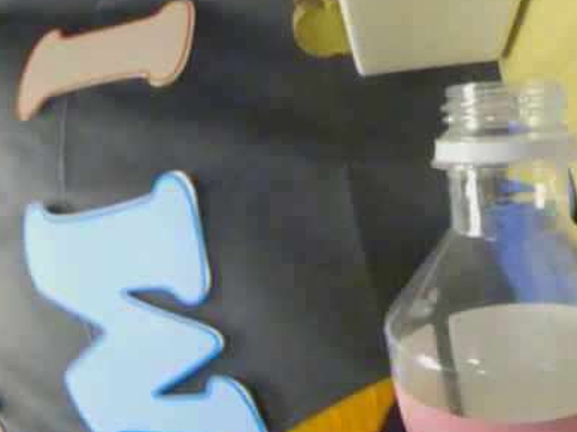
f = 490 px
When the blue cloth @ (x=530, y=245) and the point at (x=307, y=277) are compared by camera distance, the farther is the point at (x=307, y=277).
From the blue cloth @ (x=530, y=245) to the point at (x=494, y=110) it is 3cm.
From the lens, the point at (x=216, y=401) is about 54cm away.
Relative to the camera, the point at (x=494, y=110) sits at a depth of 9cm.
